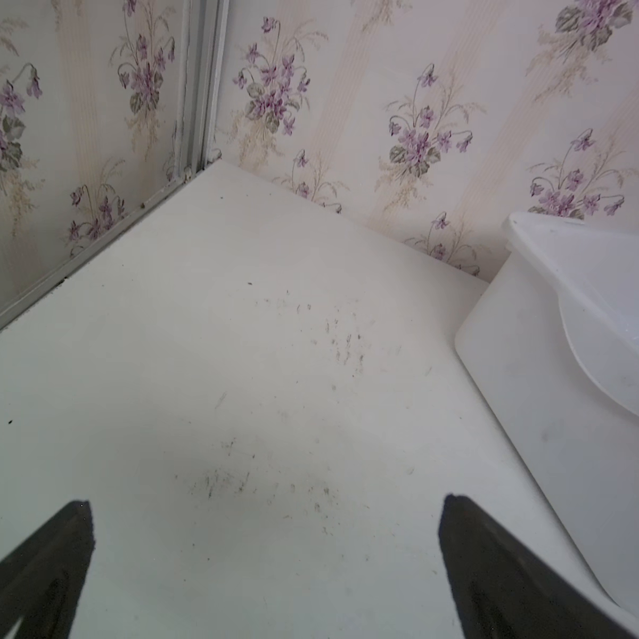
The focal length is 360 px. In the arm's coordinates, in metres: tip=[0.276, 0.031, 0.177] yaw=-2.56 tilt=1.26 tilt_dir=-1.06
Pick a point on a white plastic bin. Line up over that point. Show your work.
White plastic bin: pixel (604, 313)
Spot straight below the gripper: (204, 620)
Error right in the picture ≈ 0.258 m
Error up in the picture ≈ 0.151 m
Picture right, in the arm's axes = (cos(yaw), sin(yaw)) = (cos(-2.56), sin(-2.56)) = (-0.836, -0.549)
Picture up, in the arm's axes = (-sin(yaw), cos(yaw)) = (0.549, -0.836)
Move = error right · picture right + error up · picture up = 0.258 · (-0.836, -0.549) + 0.151 · (0.549, -0.836) = (-0.133, -0.268) m
New position = tip + move = (0.276, 0.031) + (-0.133, -0.268) = (0.143, -0.237) m
Distance to move = √((-0.133)² + (-0.268)²) = 0.299 m
Lined up before moving (within 0.02 m)? 0.299 ≥ 0.02, so no
